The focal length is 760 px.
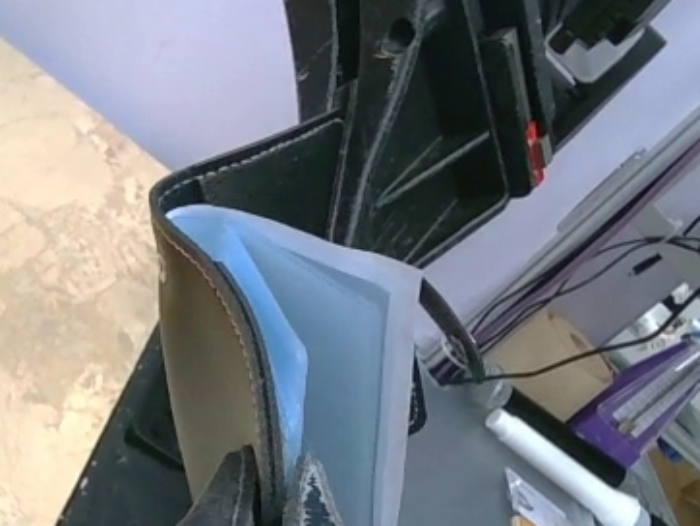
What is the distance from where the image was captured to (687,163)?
28.31 inches

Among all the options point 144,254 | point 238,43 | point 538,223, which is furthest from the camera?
point 538,223

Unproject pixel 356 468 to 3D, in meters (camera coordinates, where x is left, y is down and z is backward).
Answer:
(-0.001, 0.041, -0.147)

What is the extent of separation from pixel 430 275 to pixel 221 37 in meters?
0.315

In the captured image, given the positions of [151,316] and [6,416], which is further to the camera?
[151,316]

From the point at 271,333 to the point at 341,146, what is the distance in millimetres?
81

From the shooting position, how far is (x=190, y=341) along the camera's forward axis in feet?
0.504

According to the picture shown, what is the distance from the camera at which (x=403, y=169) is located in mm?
221

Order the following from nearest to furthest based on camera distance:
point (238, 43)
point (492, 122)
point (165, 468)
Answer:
1. point (492, 122)
2. point (165, 468)
3. point (238, 43)

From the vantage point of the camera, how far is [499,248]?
795mm

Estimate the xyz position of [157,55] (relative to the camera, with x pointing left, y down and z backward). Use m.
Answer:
(0.182, -0.194, -0.726)

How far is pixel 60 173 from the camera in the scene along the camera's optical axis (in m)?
0.603

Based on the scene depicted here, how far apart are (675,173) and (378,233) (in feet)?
1.961

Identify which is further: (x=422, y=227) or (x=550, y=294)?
(x=550, y=294)

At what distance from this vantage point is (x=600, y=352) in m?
0.896

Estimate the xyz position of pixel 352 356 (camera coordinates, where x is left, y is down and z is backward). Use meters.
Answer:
(-0.001, 0.019, -0.155)

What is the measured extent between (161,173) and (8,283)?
286mm

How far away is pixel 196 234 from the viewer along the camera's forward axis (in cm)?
15.8

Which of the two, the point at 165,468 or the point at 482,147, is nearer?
the point at 482,147

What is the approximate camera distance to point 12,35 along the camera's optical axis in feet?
2.351

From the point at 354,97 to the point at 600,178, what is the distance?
0.601 meters

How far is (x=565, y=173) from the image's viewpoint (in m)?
0.759

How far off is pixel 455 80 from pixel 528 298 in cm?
60.1
